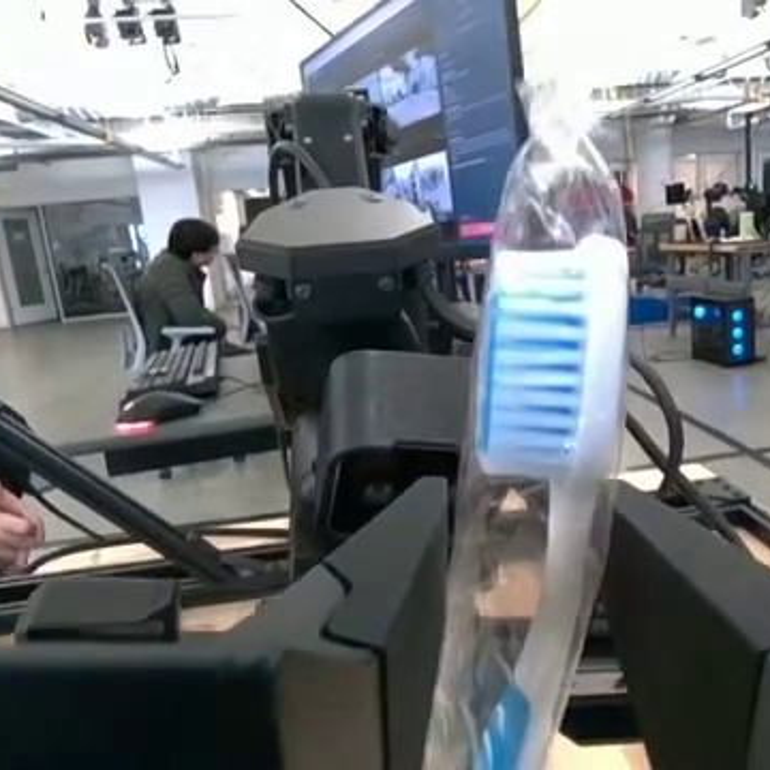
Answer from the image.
the toothbrush height off gripper centerline, wrist view (cm; count down as positive): -2.8
the toothbrush camera range (cm): 9.2
the toothbrush lateral position vs fingertips (cm; count left as positive): -0.2
